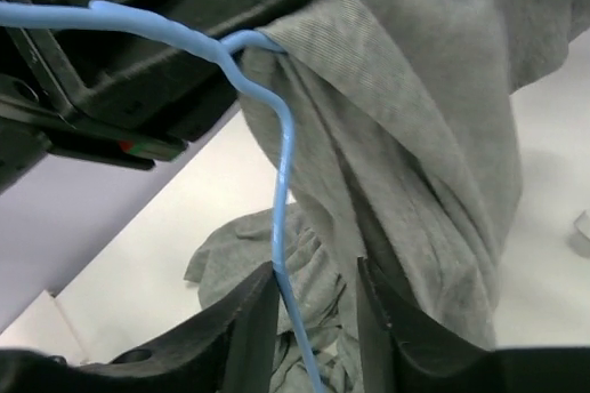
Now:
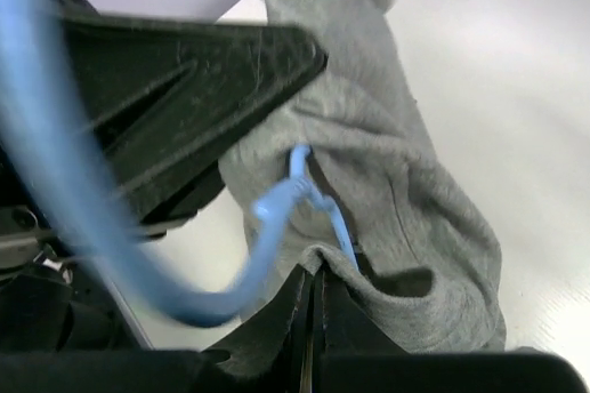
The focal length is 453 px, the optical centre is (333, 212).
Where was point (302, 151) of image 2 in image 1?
moved
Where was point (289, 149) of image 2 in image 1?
moved
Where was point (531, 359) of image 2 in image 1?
on the gripper
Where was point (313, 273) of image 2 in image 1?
on the gripper
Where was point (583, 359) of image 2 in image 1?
hidden
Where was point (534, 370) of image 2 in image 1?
on the gripper
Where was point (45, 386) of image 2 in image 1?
on the gripper
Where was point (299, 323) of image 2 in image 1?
on the gripper
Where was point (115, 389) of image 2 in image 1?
on the gripper
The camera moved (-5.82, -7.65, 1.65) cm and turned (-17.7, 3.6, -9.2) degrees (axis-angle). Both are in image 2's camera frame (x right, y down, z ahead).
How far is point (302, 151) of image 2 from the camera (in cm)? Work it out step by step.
Same point in image 1: it moved, so can't triangulate
Depth ≈ 13.3 cm
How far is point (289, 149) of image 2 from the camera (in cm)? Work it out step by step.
Same point in image 1: it moved, so can't triangulate
Depth ≈ 13.3 cm
